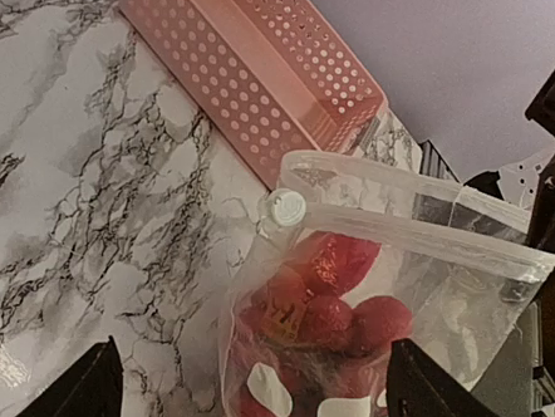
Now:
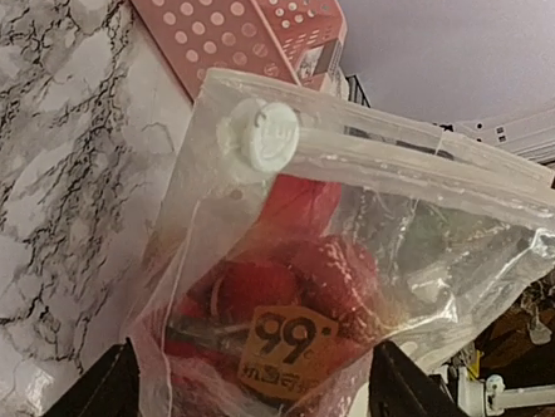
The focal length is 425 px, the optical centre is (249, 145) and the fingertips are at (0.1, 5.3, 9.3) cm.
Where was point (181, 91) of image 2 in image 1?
[252, 174]
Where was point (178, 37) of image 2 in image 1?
[243, 137]
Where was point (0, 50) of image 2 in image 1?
[123, 158]
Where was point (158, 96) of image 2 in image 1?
[234, 179]
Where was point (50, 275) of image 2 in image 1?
[159, 291]
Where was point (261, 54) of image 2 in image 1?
[298, 141]
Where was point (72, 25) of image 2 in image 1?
[167, 138]
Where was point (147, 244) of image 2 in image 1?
[230, 277]
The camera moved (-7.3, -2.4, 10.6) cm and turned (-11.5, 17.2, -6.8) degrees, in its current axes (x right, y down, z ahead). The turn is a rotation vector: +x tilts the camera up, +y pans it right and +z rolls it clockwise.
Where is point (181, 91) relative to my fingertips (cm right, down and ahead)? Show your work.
In image 1: (252, 174)
Lens distortion: small
Without the rotation = (252, 174) rotated by (11.5, -17.2, 6.8) degrees = (122, 79)
Parallax in x = 122 − 181 = -59 px
Pixels from centre = 122 − 249 = -127 px
Depth = (focal length × move right − pixels from centre × move ahead) ÷ parallax = (425 × (-7.3) − (-127) × 10.6) ÷ (-59) = (-3102.5 − (-1346.2)) ÷ (-59) = -1756.3 ÷ (-59) = 29.8 cm
Right of the camera = (x − centre x) × depth ÷ focal length = (181 − 249) × 29.8 ÷ 425 = -4.8 cm
Down from the camera = (y − centre y) × depth ÷ focal length = (91 − 145) × 29.8 ÷ 425 = -3.8 cm
Offset = (right, down, depth) − fingertips = (-4.8, -3.8, 29.8) − (0.1, 5.3, 9.3) = (-4.9, -9.1, 20.5) cm
Between the fingers? no
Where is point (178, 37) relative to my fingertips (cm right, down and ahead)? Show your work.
In image 1: (243, 137)
Lens distortion: small
Without the rotation = (243, 137) rotated by (11.5, -17.2, 6.8) degrees = (115, 38)
Parallax in x = 115 − 178 = -63 px
Pixels from centre = 115 − 249 = -134 px
Depth = (focal length × move right − pixels from centre × move ahead) ÷ parallax = (425 × (-7.3) − (-134) × 10.6) ÷ (-63) = (-3102.5 − (-1420.4)) ÷ (-63) = -1682.1 ÷ (-63) = 26.7 cm
Right of the camera ≈ -4.6 cm
Down from the camera ≈ -7.0 cm
Offset = (right, down, depth) − fingertips = (-4.6, -7.0, 26.7) − (0.1, 5.3, 9.3) = (-4.7, -12.3, 17.4) cm
Between the fingers? no
